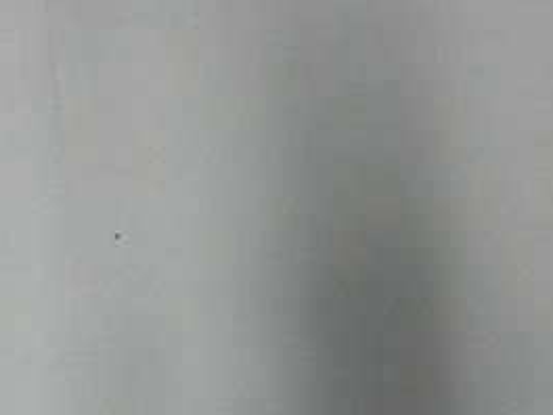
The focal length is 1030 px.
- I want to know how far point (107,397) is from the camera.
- 32.5cm from the camera.
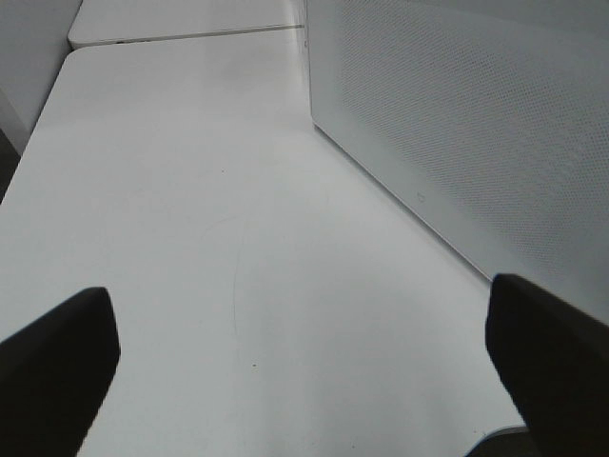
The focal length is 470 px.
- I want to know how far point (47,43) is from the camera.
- 64.0cm from the camera.
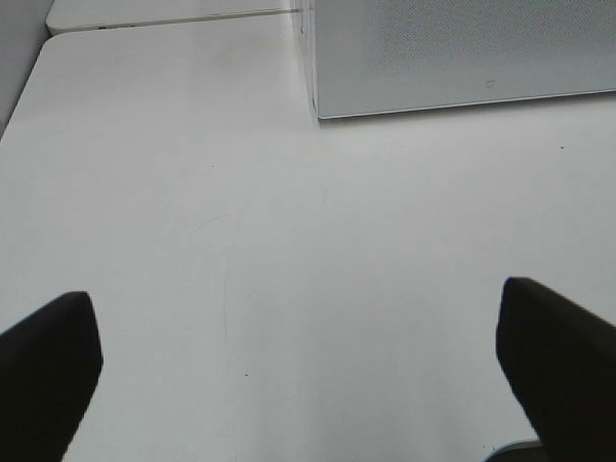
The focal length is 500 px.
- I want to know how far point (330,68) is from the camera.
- 47.0cm from the camera.
